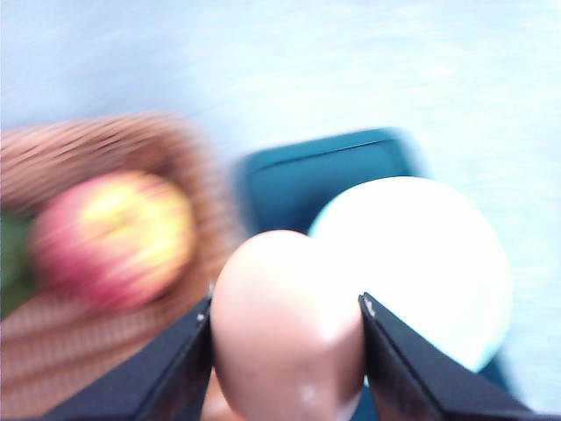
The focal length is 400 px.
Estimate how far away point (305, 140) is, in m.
0.35
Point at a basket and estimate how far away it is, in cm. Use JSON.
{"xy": [59, 346], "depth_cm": 23.7}
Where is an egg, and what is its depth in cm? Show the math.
Location: (287, 319)
Edge pixels: (211, 325), (362, 325)
Size in the image = 362 - 211 = 151 px
True size: about 4.0 cm
Depth = focal length * true size / size in the image = 400 * 4.0 / 151 = 10.6 cm
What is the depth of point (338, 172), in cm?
34.3
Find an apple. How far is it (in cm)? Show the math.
Location: (114, 239)
Edge pixels: (90, 179), (140, 304)
Size in the image = sqrt((140 - 90)^2 + (304 - 179)^2) = 135 px
True size: about 7.3 cm
Depth = focal length * true size / size in the image = 400 * 7.3 / 135 = 21.6 cm
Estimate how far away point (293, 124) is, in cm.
35.0
